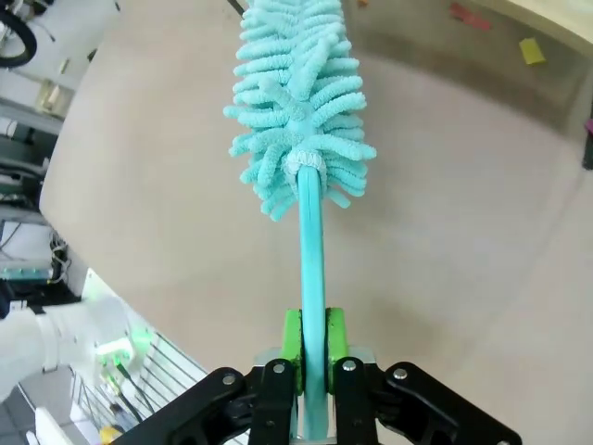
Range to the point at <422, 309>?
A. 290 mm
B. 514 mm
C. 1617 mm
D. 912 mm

A.

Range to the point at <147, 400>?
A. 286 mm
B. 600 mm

B.

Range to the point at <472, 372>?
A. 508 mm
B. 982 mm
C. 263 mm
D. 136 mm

C.

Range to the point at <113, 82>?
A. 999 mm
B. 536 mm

B.

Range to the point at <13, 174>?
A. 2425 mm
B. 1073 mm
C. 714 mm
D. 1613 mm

D.

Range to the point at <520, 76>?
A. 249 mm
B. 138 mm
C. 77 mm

A.

